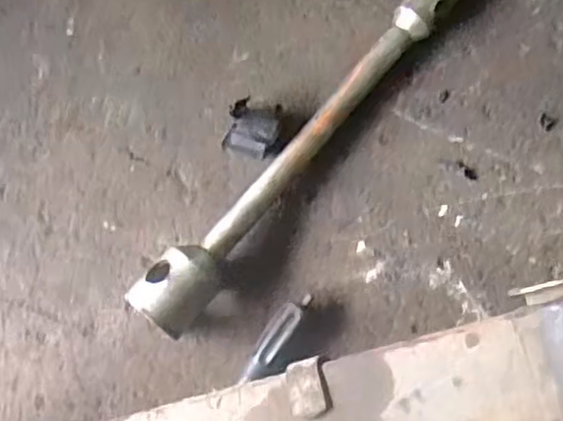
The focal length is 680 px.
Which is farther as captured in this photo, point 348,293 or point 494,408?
point 348,293

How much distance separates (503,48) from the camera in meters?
0.626

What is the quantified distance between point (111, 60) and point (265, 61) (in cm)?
14.1

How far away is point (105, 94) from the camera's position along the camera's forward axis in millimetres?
627

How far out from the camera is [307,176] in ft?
1.982

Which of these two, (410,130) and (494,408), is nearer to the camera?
(494,408)

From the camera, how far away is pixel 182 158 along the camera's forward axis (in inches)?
24.18

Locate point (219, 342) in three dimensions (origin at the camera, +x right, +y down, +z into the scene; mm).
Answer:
(-52, 112, 582)

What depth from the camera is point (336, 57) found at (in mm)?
629

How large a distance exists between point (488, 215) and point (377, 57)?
169mm

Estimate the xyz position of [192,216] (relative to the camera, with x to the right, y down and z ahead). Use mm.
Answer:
(-78, 5, 603)

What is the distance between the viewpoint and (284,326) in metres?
0.551

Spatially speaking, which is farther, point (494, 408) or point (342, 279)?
point (342, 279)

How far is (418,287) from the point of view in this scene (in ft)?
1.900

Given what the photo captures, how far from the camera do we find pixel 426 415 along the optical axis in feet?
1.149

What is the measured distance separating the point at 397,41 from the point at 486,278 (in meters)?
0.220

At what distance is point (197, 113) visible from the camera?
623 mm

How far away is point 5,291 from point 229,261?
19.4 cm

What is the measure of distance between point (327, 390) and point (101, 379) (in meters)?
0.273

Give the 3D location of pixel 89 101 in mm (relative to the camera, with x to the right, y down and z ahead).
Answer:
(-174, -99, 626)

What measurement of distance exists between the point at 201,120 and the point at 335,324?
219 millimetres
